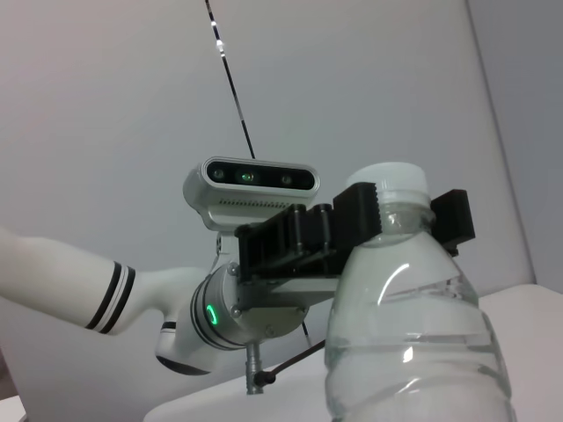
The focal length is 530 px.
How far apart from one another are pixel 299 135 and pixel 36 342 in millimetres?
465

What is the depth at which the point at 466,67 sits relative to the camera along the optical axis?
2.498 ft

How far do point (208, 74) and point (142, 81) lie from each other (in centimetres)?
9.0

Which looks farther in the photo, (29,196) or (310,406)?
(29,196)

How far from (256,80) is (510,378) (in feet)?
1.607

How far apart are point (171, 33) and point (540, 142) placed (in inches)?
19.88

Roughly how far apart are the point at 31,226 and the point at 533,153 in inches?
26.73

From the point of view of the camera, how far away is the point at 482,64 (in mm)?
756

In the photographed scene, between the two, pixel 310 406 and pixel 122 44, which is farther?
pixel 122 44

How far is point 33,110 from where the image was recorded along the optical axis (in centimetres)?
71.8

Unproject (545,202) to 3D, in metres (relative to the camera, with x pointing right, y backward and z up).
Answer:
(0.341, -0.710, 0.013)

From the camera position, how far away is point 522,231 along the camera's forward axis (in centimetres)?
79.3

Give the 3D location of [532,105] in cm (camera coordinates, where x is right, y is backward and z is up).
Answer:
(30.6, -67.2, 13.4)

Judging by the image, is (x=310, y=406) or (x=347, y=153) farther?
(x=347, y=153)

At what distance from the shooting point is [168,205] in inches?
29.68

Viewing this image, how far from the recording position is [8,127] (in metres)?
0.717

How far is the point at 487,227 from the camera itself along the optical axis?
79.6 centimetres

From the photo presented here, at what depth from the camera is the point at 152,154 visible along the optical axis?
0.743 meters

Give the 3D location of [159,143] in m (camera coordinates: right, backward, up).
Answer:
(-0.178, -0.743, 0.096)

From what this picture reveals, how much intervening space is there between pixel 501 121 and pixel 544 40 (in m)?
0.157

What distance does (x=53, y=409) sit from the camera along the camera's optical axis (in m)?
0.755
